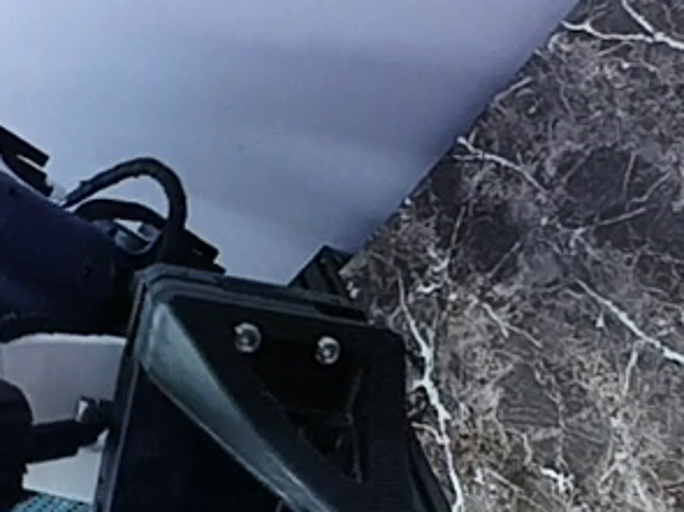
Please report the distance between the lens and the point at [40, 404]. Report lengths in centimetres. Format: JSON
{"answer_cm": 20.1}
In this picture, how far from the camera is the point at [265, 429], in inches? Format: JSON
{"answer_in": 6.4}
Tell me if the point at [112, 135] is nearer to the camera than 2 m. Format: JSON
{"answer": true}
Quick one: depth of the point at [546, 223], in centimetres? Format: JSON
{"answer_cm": 64.5}
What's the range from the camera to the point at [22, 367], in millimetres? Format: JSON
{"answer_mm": 201}
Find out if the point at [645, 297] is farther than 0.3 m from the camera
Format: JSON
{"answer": true}
